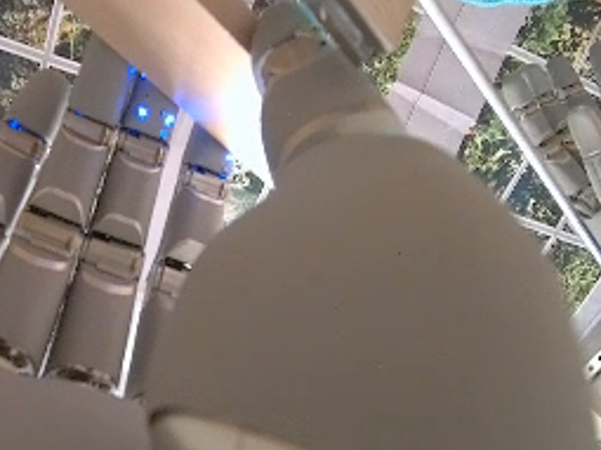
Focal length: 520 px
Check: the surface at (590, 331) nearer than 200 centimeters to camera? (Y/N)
Y
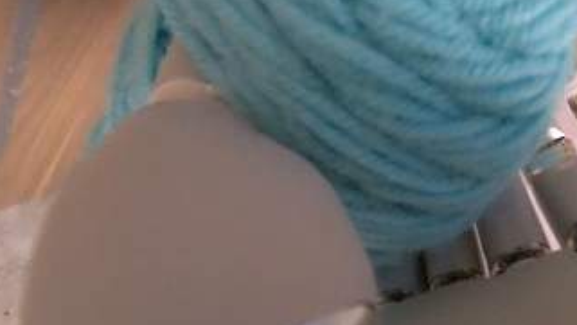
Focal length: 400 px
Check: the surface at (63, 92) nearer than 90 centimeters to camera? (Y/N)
Y
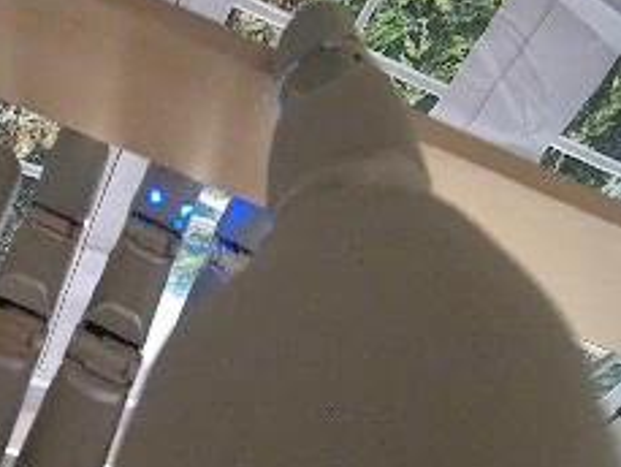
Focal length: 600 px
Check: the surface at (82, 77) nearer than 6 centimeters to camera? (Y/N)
N
